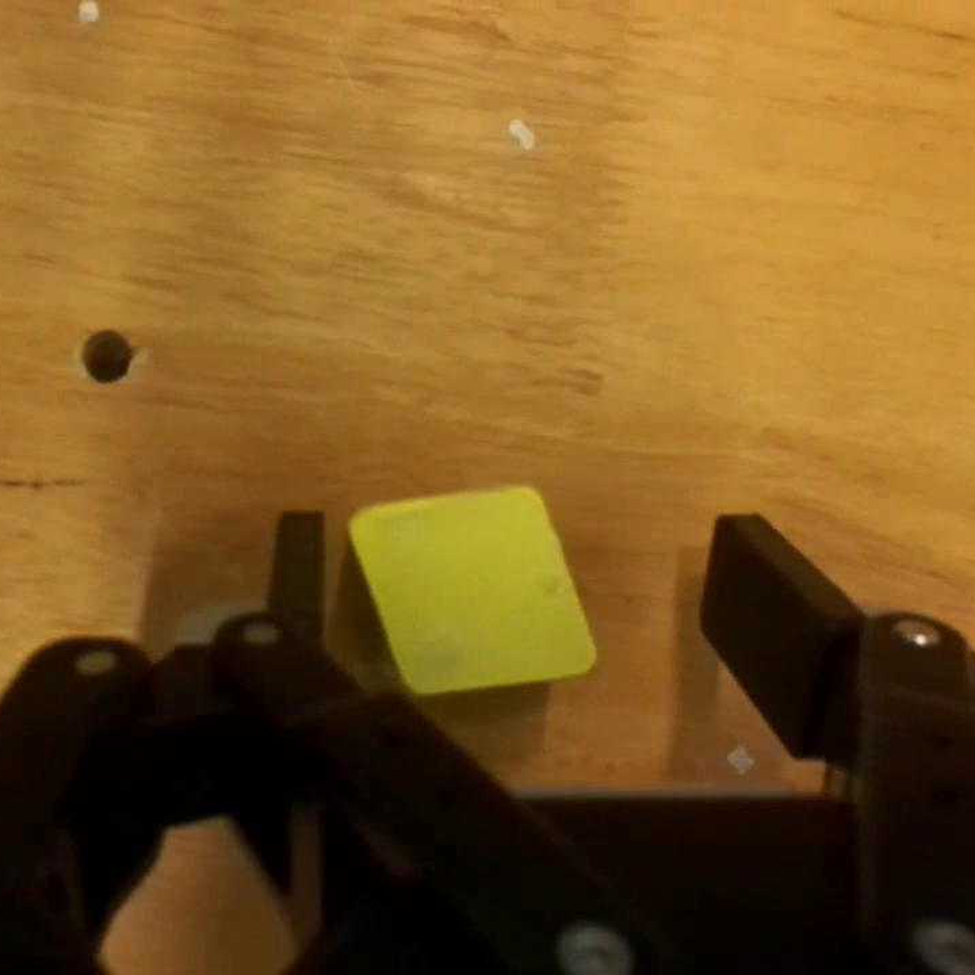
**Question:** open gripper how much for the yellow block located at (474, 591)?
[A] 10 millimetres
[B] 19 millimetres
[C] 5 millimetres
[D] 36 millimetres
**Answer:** [D] 36 millimetres

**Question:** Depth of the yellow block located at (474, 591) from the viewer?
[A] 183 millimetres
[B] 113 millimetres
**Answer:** [A] 183 millimetres

